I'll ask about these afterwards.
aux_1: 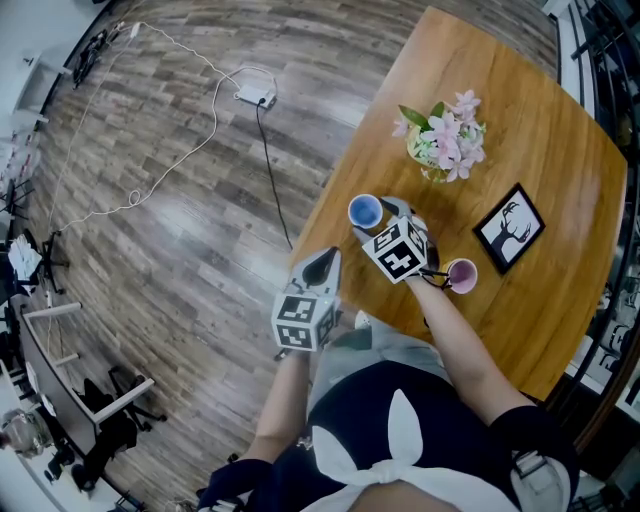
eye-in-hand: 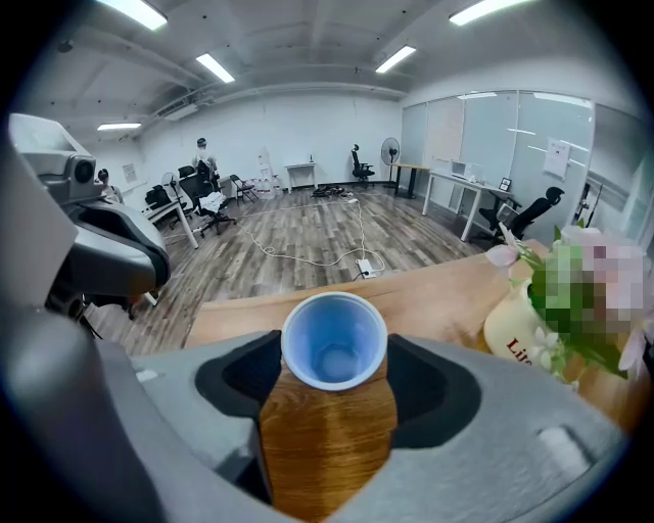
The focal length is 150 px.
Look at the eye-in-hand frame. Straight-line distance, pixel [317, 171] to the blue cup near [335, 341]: 4.7 meters.
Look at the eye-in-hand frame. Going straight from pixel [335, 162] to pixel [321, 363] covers 4.8 meters.
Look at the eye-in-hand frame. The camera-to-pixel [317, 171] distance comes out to 4.1 meters.
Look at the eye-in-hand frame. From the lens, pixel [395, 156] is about 3.9 meters away.
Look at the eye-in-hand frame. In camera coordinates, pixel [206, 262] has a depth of 1.6 meters.
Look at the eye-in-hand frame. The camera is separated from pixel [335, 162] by 4.0 meters.
